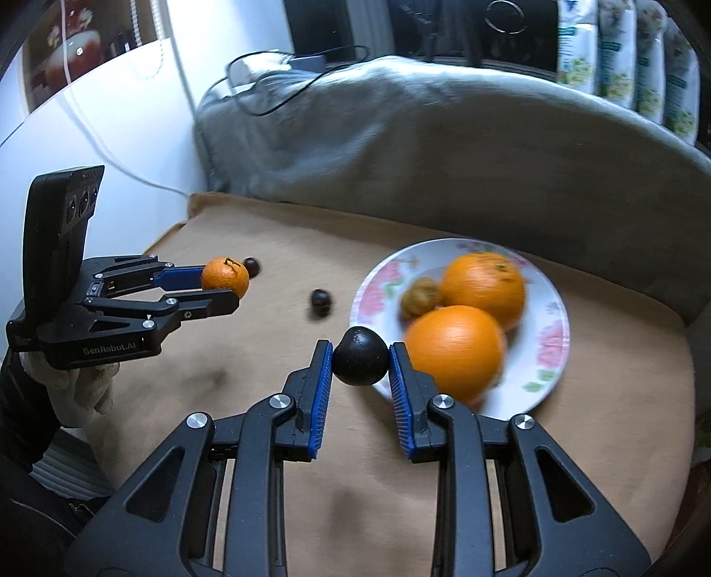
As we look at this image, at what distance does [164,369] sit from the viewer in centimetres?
23.3

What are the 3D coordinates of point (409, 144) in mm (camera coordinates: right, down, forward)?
(48, -127, 229)

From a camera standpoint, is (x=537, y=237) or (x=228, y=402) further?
(x=537, y=237)

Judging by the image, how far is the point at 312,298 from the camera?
9.96 inches

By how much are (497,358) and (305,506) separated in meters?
0.159

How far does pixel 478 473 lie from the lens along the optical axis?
0.047 metres

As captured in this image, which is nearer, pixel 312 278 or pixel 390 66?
pixel 390 66

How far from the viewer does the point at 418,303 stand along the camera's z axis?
195mm

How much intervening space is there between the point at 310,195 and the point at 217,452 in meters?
0.323

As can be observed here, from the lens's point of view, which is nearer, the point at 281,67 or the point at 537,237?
the point at 537,237

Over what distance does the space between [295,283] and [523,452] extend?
27.1cm

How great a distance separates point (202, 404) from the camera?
203mm

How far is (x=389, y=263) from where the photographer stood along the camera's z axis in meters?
0.251

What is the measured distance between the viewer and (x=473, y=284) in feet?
0.601

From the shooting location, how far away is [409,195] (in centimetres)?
27.0

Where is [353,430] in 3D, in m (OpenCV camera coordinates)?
(-0.003, 0.109, 0.177)

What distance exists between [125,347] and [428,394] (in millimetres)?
143
